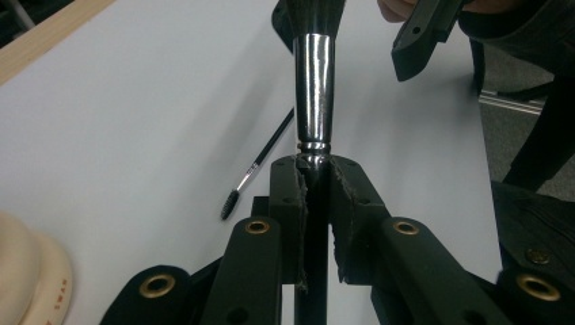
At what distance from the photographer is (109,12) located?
0.409 m

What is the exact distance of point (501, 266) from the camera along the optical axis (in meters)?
0.215

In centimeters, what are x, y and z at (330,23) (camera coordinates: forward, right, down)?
(9.5, 1.4, -4.5)

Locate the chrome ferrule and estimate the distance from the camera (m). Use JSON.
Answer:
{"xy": [315, 87], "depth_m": 0.095}

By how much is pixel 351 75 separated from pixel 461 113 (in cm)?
12.4

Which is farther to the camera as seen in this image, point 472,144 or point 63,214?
point 472,144

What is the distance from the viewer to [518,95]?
121.4 centimetres

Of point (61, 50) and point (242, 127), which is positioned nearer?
point (242, 127)

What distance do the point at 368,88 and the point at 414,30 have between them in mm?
210

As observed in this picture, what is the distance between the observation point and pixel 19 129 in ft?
0.928

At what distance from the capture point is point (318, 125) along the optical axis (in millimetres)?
96

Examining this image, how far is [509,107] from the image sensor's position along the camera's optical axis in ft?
3.899

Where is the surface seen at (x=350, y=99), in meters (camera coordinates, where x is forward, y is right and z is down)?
(0.318, 0.068, -0.068)

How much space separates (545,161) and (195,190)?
1.660 ft

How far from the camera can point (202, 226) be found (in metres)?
0.229

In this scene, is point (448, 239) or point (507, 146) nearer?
point (448, 239)

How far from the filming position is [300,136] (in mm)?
97

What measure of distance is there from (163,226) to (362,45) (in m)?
0.315
